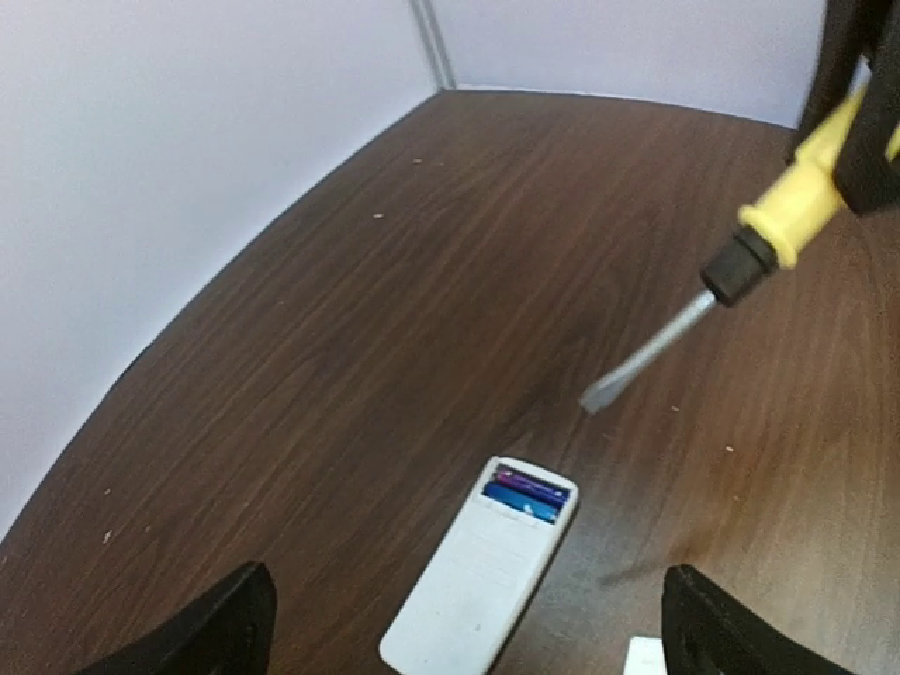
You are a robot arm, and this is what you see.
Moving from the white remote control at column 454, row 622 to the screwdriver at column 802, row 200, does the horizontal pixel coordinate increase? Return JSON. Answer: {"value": "yes"}
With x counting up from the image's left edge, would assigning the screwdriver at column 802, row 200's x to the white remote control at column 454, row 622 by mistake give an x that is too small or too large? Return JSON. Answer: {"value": "too large"}
